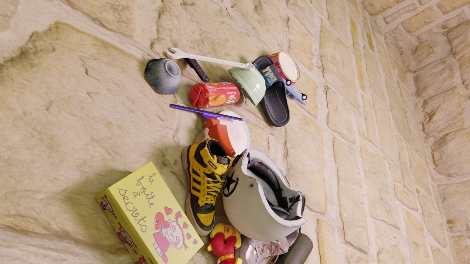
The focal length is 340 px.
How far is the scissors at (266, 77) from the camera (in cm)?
117.7
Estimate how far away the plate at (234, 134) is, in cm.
105.2
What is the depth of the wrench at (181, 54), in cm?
101.5
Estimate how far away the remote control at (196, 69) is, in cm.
99.2
